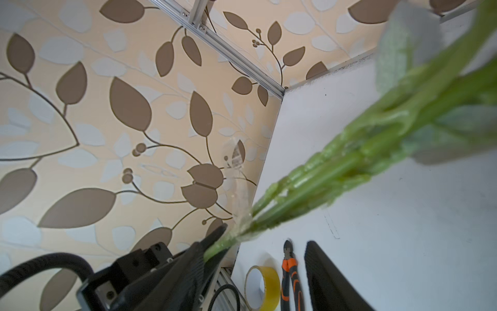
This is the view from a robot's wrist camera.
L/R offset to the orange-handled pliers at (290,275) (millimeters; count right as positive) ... 89
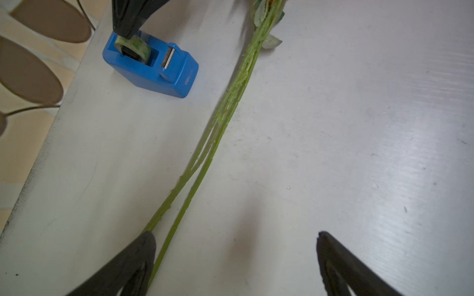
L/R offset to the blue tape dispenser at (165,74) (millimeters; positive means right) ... -83
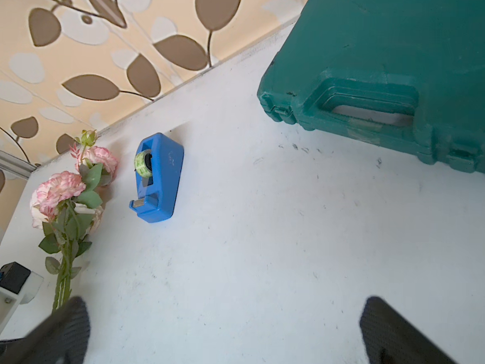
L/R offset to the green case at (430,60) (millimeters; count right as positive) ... 166
